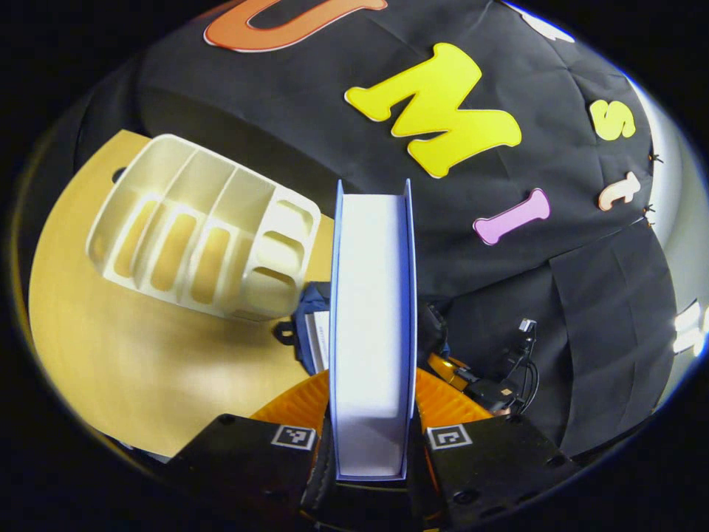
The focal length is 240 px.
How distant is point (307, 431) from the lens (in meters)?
0.066

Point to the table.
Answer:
(127,369)

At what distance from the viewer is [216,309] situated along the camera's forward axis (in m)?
0.393

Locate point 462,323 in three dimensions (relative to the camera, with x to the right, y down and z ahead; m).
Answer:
(0.515, 0.314, 1.002)

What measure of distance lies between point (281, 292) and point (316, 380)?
10.37 inches

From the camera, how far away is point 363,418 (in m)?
0.095

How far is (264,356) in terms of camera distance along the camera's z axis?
0.424 m

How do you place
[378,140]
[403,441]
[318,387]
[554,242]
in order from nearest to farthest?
1. [403,441]
2. [318,387]
3. [378,140]
4. [554,242]

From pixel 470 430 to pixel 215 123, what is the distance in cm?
57.5

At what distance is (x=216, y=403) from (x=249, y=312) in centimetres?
22.8

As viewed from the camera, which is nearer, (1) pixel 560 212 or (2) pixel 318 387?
(2) pixel 318 387

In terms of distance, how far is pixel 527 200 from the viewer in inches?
21.21

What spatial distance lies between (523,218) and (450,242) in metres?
0.282

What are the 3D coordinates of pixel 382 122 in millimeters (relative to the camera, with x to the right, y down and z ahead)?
(48, -330, 386)

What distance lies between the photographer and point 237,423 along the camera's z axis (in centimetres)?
6.3

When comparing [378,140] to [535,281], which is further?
[535,281]

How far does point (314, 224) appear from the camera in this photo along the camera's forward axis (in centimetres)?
41.2

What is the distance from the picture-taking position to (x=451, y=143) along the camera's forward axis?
0.425m
